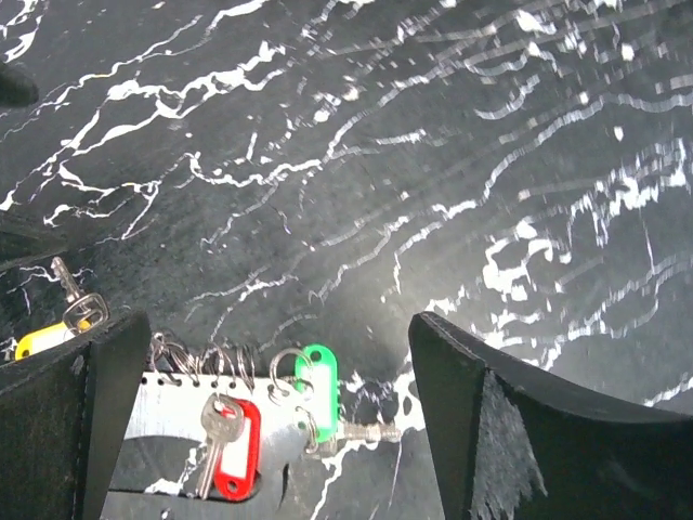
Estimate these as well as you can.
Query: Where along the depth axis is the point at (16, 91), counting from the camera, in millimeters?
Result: Roughly 227 millimeters from the viewpoint.
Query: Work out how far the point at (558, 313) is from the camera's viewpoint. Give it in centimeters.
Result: Maybe 24.9 centimeters.
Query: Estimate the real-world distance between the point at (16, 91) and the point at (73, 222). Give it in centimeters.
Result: 7.9 centimeters or so.
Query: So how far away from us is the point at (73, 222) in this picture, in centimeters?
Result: 27.3 centimeters or so.
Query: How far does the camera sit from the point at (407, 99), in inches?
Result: I'd say 10.9 inches.
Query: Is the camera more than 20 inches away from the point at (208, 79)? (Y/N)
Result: N
